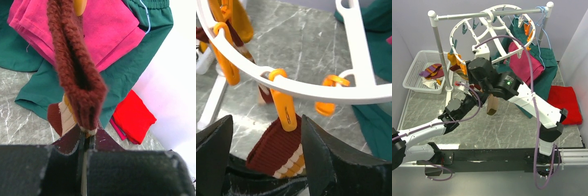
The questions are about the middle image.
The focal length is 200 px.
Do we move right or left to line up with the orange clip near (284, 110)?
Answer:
Right
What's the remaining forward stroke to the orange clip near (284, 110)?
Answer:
Around 0.021 meters
